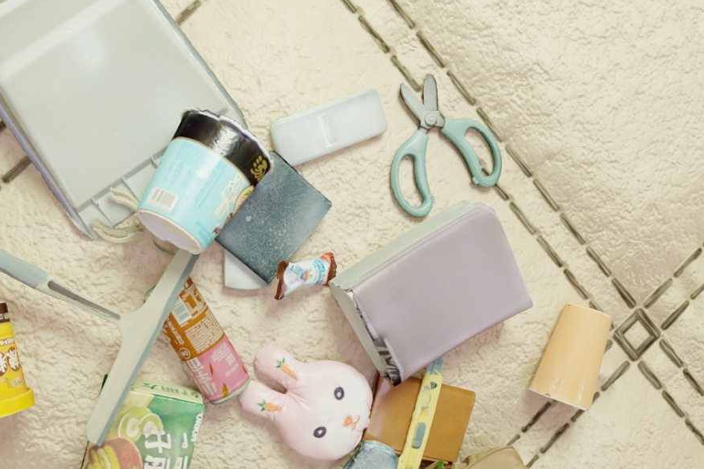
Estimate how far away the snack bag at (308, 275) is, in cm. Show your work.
Edges: (278, 281), (335, 263)
Actual size ~ 6.9 cm
Size in pixels = sqrt((335 - 278)**2 + (281 - 263)**2) = 60 px
Focal length ~ 730 px
Distance = focal length * actual size / size in pixels = 730 * 6.9 / 60 = 84.0 cm
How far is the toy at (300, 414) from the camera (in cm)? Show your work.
Edges: (245, 387), (362, 438)
Actual size ~ 15.1 cm
Size in pixels = sqrt((362 - 245)**2 + (438 - 387)**2) = 128 px
Distance = focal length * actual size / size in pixels = 730 * 15.1 / 128 = 86.1 cm
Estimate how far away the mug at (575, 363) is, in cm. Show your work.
Edges: (591, 308), (558, 401)
Actual size ~ 12.5 cm
Size in pixels = sqrt((591 - 558)**2 + (401 - 308)**2) = 99 px
Distance = focal length * actual size / size in pixels = 730 * 12.5 / 99 = 92.2 cm
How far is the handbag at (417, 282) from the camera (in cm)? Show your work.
Edges: (354, 332), (509, 243)
Actual size ~ 20.8 cm
Size in pixels = sqrt((509 - 354)**2 + (332 - 243)**2) = 179 px
Distance = focal length * actual size / size in pixels = 730 * 20.8 / 179 = 84.8 cm
